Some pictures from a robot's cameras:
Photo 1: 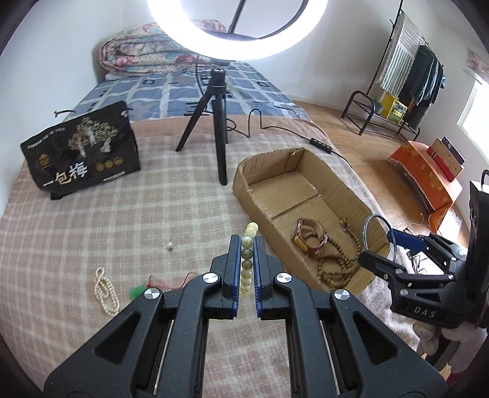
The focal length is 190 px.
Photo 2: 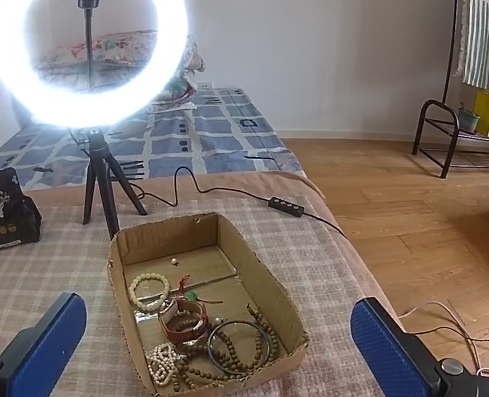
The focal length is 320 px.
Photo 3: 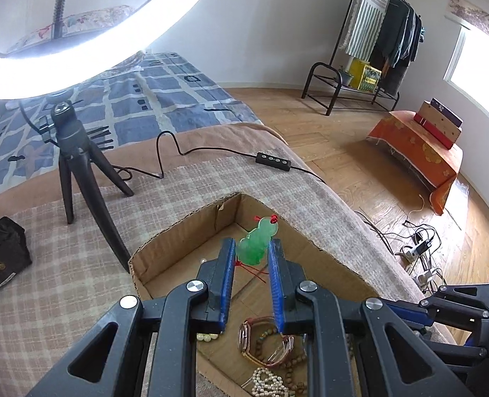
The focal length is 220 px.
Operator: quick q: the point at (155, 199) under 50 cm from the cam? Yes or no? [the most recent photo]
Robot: Yes
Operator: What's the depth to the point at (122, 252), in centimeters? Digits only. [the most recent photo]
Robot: 22.5
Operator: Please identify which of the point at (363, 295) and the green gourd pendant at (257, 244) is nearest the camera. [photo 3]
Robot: green gourd pendant at (257, 244)
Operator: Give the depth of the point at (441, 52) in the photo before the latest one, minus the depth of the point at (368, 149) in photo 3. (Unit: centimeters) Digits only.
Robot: 39.3
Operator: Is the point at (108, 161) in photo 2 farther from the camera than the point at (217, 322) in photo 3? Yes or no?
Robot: Yes
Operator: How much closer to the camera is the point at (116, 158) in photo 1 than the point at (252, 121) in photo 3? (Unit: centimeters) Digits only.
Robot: 30.3
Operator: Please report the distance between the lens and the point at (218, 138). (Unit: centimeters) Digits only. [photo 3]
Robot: 45.2
